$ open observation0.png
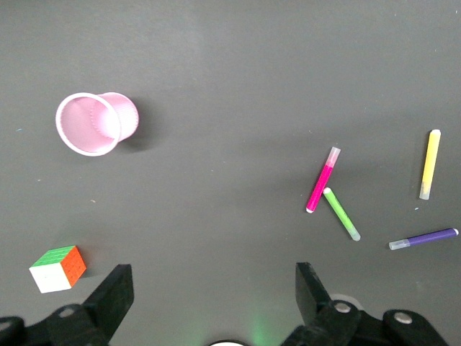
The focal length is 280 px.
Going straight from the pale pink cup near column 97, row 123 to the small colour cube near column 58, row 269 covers 11.2 in.
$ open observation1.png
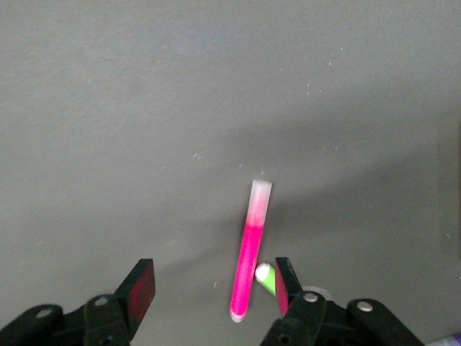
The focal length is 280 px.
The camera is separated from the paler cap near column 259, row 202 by 9.1 in.
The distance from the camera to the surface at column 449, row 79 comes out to 8.4 in.
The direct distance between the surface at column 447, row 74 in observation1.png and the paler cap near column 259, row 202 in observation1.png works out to 6.8 in.
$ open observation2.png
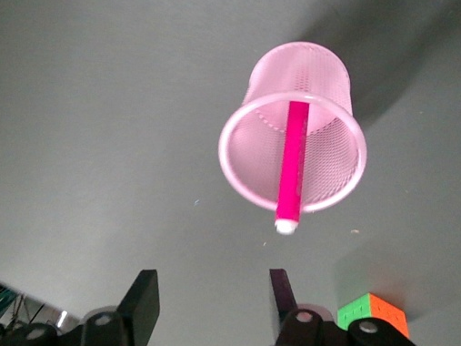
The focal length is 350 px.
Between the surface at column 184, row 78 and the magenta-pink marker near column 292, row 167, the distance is 5.3 in.
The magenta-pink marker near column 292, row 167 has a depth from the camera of 9.2 in.
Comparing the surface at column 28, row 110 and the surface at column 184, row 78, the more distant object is the surface at column 28, row 110.
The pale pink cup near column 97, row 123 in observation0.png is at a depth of 19.1 in.
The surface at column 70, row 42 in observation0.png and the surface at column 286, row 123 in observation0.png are 15.0 in apart.
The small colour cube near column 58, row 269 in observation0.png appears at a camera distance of 20.5 in.
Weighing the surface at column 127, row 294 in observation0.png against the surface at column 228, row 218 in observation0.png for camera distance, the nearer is the surface at column 127, row 294 in observation0.png.
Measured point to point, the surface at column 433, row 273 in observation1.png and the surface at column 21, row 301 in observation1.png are 15.4 in apart.
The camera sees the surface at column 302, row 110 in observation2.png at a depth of 9.7 in.
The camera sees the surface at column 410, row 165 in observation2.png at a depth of 12.3 in.
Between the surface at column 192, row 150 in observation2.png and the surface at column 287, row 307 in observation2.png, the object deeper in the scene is the surface at column 192, row 150 in observation2.png.
